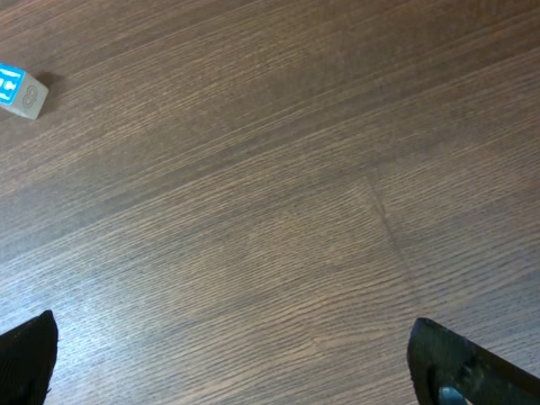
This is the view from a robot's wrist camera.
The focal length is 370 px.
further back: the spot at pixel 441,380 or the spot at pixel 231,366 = spot at pixel 231,366
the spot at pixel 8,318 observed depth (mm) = 261
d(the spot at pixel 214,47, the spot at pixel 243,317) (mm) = 215
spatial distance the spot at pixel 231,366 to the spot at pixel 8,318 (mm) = 177
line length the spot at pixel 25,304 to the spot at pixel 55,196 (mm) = 87
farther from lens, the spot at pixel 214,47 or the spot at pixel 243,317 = spot at pixel 214,47
